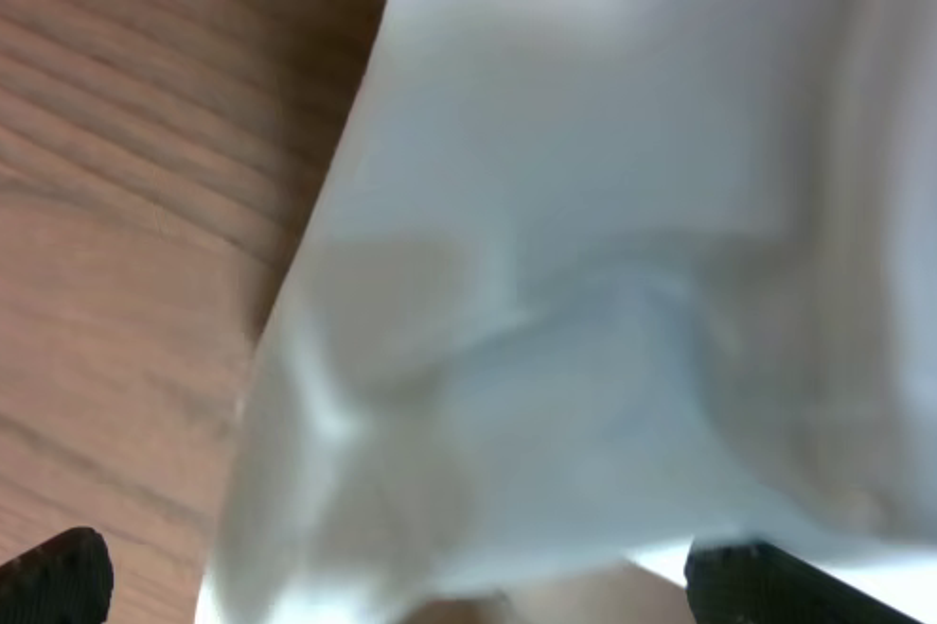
Query: How much farther forward along the approach axis is the white garment @ (633, 339) than the fingertips? A rough figure will do. Reply in plain English.
Result: The forward distance from the fingertips along the gripper's pointing direction to the white garment @ (633, 339) is 3 cm.
Query: In which lateral direction, left or right, does the white garment @ (633, 339) sit relative to the gripper? Reply in plain English.
Result: To bring the tool in line with the white garment @ (633, 339), nudge it right.
Query: I'd like to know the vertical offset, gripper frame, from my fingers' line to the white garment @ (633, 339). A rough figure will do. Reply in plain English.
Result: The tool-frame vertical offset from the gripper line to the white garment @ (633, 339) comes out to 2 cm up.
